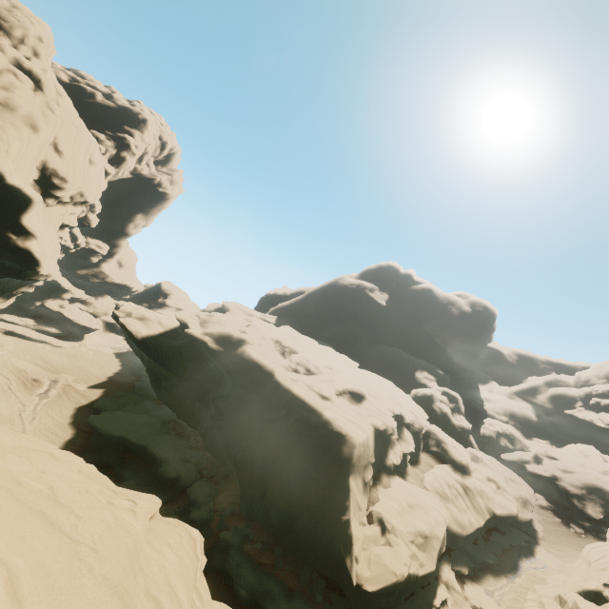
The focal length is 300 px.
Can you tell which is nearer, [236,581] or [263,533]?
[236,581]

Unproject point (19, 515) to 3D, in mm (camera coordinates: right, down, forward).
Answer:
(-4267, 3155, 4559)

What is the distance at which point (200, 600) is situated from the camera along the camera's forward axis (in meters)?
7.04

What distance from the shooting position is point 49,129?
3086 centimetres

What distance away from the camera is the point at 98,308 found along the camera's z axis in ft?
231

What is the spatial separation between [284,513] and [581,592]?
2039cm

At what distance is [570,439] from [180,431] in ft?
250

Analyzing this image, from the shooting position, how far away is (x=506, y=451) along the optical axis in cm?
6000

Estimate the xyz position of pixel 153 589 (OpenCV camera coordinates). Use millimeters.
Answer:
(-2716, 5133, 5484)

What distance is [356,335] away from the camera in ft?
190

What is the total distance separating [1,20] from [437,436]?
67.5 m

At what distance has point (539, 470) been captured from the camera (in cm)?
4216

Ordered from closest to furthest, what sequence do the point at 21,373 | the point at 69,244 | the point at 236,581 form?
the point at 236,581, the point at 21,373, the point at 69,244

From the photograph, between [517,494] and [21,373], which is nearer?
[517,494]

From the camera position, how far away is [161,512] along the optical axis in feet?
78.9

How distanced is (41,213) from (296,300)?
47136 millimetres

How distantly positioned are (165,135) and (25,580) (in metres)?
74.7

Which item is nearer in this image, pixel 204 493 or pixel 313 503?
pixel 313 503

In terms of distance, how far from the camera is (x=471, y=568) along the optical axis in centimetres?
2369

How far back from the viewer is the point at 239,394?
2664 centimetres

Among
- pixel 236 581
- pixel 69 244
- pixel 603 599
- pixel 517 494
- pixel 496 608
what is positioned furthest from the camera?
pixel 69 244

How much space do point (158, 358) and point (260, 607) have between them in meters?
21.1

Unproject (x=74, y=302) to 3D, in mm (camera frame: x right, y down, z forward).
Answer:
(-47781, -495, 63312)
